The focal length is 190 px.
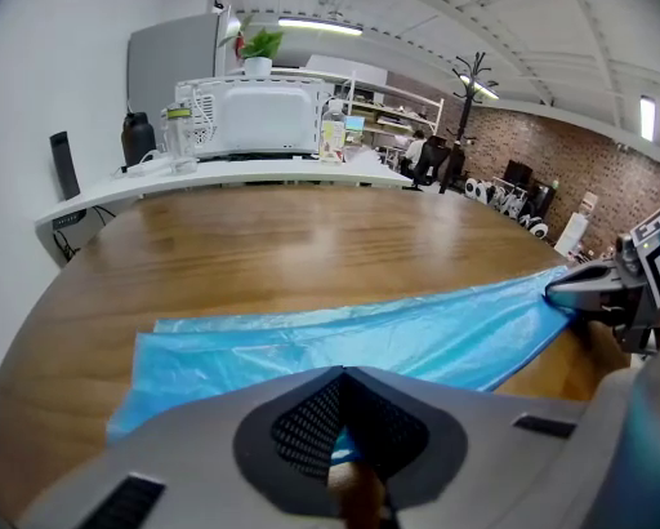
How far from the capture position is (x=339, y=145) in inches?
19.66

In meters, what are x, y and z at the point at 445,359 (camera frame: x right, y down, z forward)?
(0.083, 0.069, 0.119)

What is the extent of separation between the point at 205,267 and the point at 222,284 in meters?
0.036

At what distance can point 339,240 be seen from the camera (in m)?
0.239

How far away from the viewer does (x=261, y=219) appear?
26.8cm

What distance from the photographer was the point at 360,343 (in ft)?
0.422

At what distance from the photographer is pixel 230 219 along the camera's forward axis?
262 mm

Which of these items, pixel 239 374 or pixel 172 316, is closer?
pixel 239 374

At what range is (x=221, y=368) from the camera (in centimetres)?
10.5

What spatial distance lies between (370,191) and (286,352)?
1.319 feet

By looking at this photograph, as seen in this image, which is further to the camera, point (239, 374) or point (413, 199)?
point (413, 199)

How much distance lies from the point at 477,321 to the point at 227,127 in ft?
2.353

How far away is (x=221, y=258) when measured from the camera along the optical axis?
19.1 cm

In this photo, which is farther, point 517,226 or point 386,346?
point 517,226

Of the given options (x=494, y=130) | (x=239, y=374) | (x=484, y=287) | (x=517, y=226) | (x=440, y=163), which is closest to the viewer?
(x=239, y=374)

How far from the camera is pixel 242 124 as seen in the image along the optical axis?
0.483 m

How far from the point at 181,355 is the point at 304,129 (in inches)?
25.54

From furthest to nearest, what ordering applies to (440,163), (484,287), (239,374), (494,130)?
(494,130) > (440,163) > (484,287) > (239,374)

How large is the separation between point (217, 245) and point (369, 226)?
0.204 m

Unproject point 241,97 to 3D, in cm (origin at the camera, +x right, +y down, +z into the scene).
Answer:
(-25.5, -47.6, 43.2)

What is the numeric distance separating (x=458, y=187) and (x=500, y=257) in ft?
17.086

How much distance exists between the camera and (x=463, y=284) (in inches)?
7.48

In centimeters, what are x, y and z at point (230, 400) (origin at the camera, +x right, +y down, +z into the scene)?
(-4.0, 5.4, 6.3)
